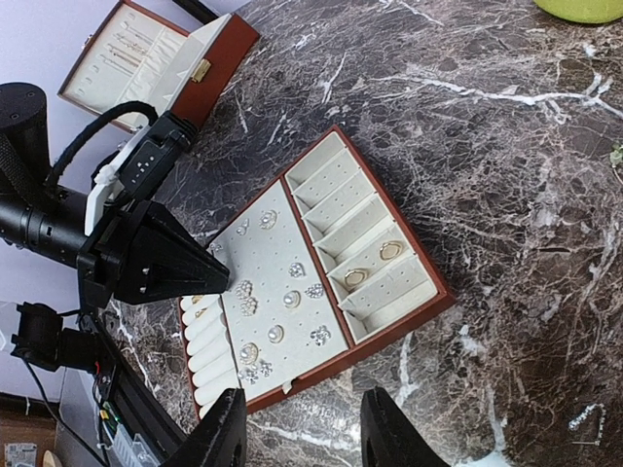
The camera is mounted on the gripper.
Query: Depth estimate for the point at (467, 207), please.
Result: 18.2 centimeters
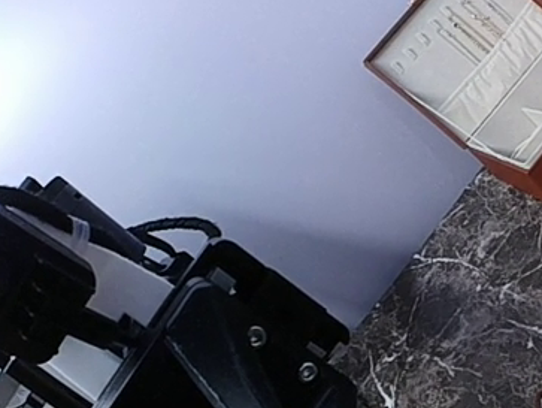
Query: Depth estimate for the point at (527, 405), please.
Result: 32.6 centimeters
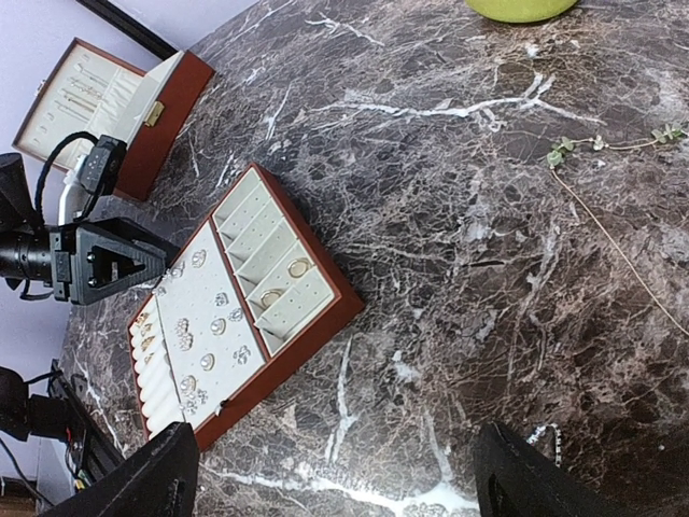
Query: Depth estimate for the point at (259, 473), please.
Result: 20.6 centimeters
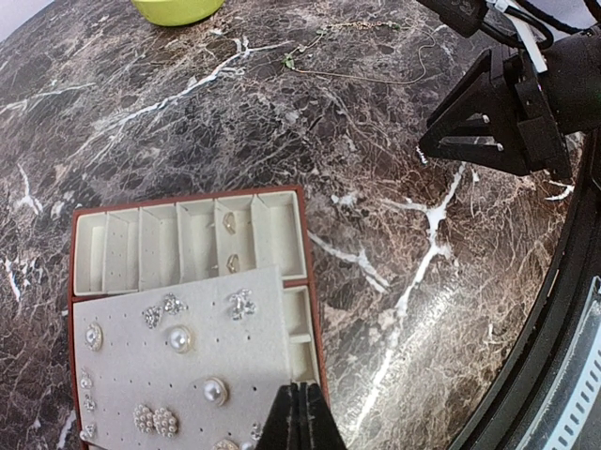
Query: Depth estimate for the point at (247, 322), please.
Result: 10.8 centimeters
